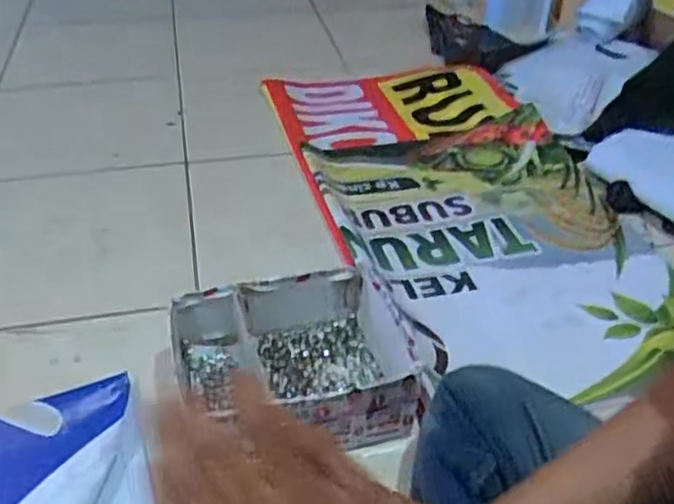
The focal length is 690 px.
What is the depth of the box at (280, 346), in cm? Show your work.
Opposite edges: (176, 376), (415, 376)
Real size ~ 28.9 cm
Size in the image = 415 - 176 = 239 px
Depth = focal length * real size / size in the image = 690 * 28.9 / 239 = 83.4 cm
